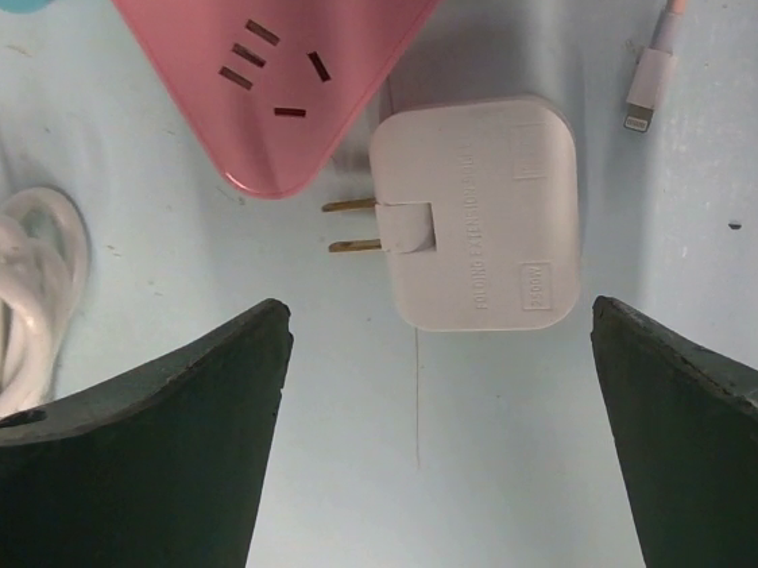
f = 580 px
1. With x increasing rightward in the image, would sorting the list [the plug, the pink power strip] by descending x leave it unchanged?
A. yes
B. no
A. yes
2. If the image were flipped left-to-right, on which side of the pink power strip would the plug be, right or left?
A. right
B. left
B. left
